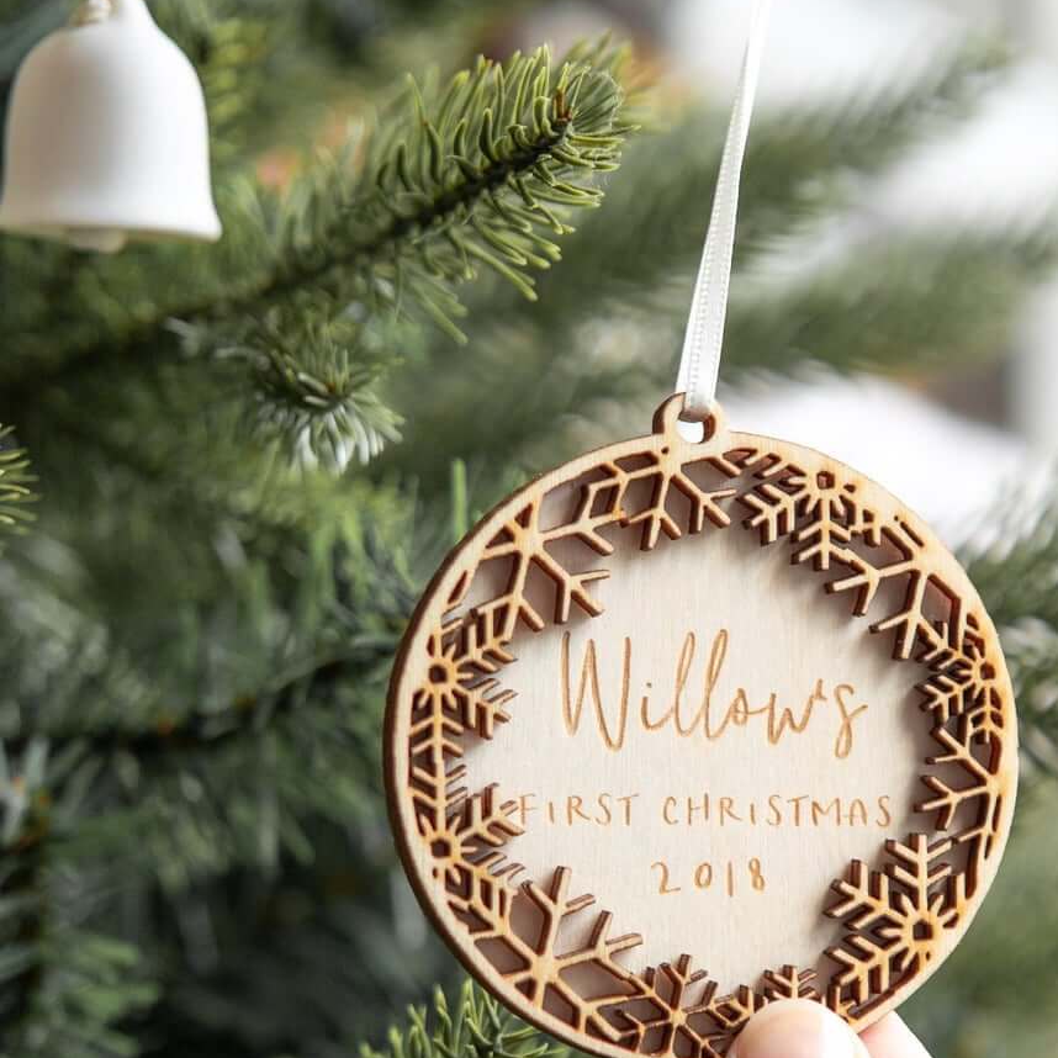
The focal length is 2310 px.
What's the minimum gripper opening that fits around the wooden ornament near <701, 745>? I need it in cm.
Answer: 8.8 centimetres.
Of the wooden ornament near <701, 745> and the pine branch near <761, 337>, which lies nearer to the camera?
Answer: The wooden ornament.
